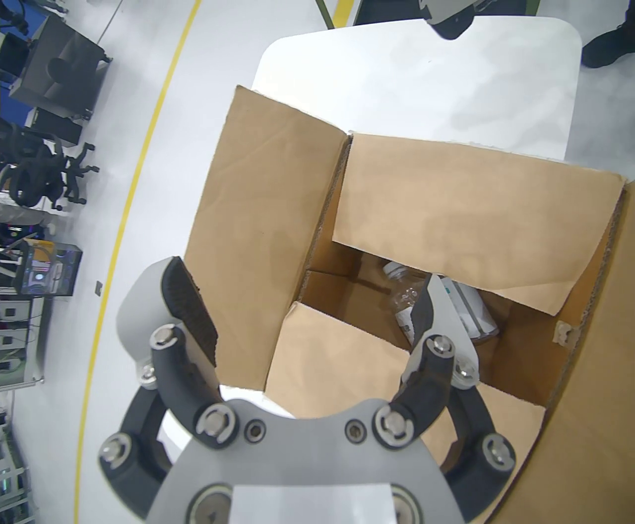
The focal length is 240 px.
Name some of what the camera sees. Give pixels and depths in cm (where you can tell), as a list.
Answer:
- white package (471, 308): 28.5 cm
- clear jar (404, 298)
- box (258, 198): 25.0 cm

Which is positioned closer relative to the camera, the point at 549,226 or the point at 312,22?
the point at 549,226

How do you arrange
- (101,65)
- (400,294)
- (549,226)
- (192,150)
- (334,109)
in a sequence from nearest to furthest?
(549,226), (400,294), (334,109), (192,150), (101,65)

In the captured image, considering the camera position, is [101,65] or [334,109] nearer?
[334,109]

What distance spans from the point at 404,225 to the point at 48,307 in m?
3.567

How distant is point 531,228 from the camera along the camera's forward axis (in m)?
0.186

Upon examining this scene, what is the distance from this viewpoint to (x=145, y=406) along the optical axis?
0.235 feet

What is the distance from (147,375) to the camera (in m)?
0.076

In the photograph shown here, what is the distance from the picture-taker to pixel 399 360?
0.212 metres

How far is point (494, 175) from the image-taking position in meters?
0.194

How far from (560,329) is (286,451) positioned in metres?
0.228

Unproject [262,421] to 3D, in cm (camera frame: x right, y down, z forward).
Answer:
(-1.2, 4.1, 6.1)

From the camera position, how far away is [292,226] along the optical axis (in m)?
0.260

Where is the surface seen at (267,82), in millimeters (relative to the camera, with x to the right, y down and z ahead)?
(-92, -413, 522)

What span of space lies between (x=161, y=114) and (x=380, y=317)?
2292 millimetres

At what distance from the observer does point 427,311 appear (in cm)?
10.0

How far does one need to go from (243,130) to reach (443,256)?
23.6cm

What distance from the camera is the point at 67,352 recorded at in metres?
2.048
